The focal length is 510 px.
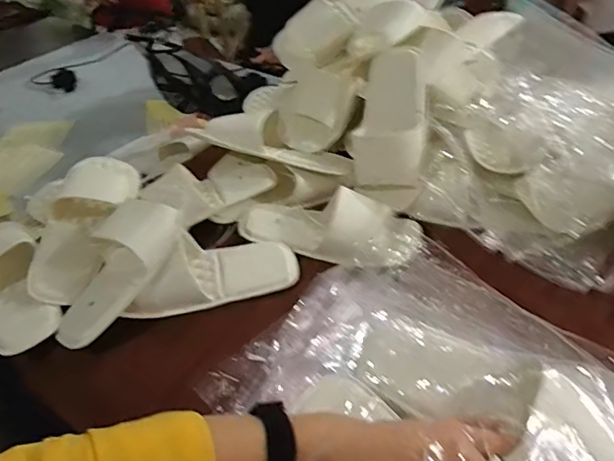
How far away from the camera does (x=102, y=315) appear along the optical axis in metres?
0.547

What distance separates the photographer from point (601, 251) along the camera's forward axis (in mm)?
647

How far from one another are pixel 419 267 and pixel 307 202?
232mm

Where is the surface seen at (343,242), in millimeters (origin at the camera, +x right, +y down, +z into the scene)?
(45, 14, 640)

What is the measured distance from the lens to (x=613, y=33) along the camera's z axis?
116.5 cm

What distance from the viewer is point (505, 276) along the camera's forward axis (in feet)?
2.168

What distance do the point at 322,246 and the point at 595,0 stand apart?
96.5 cm

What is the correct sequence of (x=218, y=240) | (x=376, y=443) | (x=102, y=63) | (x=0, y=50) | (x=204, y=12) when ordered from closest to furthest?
(x=376, y=443)
(x=218, y=240)
(x=102, y=63)
(x=0, y=50)
(x=204, y=12)

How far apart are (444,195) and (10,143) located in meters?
0.949

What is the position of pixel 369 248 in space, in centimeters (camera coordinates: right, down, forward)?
(7.1, 2.0, 59.2)

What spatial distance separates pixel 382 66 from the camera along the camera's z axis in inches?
29.07

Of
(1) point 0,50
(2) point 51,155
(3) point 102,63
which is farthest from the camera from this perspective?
(1) point 0,50

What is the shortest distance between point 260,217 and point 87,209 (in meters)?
0.230

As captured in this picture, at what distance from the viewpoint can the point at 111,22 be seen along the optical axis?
1822 mm

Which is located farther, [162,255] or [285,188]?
[285,188]

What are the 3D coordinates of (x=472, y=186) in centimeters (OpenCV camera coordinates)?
(21.7, -5.9, 69.2)

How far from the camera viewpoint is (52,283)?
1.983 feet

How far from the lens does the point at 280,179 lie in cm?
73.6

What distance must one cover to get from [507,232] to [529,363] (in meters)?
0.229

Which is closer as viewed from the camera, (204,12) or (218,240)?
(218,240)

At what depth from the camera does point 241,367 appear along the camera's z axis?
50.3cm

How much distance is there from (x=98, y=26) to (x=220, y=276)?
150.5 centimetres

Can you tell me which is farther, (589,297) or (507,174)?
(507,174)
